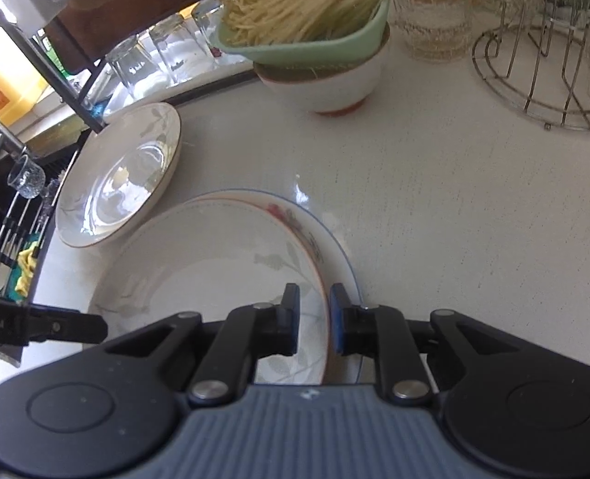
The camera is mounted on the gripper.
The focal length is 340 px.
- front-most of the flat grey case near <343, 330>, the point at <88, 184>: not found
- pixel of the bottom plate: <343, 256>
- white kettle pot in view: false
- distance camera to the point at <525, 297> (centimetres): 17.0
